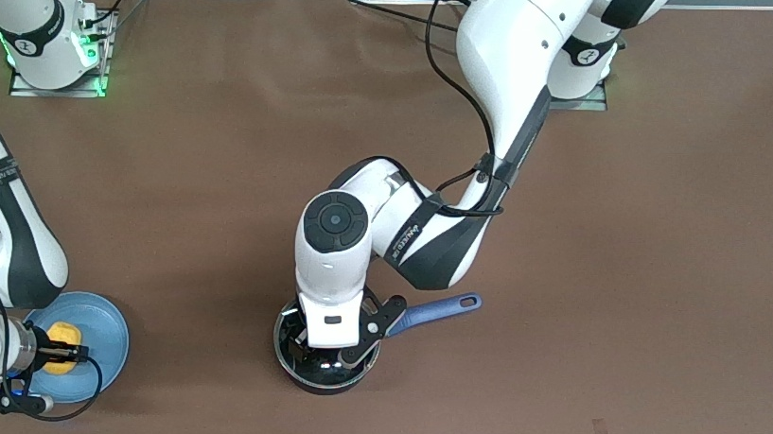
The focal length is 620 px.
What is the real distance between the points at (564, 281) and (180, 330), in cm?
70.2
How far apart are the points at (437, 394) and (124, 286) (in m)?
0.590
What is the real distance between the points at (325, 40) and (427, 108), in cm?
25.7
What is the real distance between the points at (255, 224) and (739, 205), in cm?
91.8
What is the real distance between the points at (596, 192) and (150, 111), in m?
0.887
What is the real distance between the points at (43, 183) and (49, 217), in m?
0.074
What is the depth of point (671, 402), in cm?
105.4
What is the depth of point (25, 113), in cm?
124.1
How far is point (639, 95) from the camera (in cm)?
125.3
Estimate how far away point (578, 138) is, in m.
1.221
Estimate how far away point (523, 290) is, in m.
1.114
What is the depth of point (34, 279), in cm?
74.6
